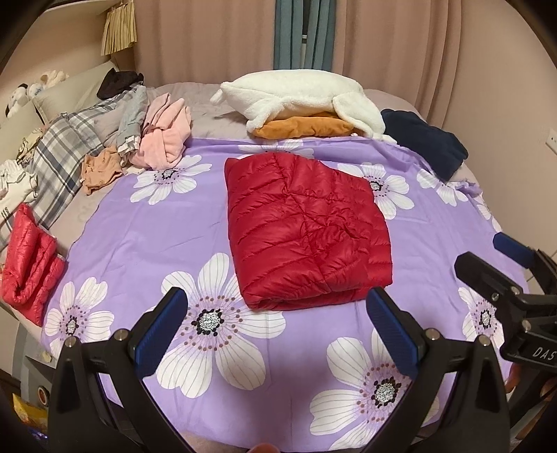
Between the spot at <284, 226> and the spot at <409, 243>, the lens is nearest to the spot at <284, 226>.
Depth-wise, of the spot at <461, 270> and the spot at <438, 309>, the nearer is the spot at <461, 270>.
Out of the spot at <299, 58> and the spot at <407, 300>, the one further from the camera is the spot at <299, 58>.
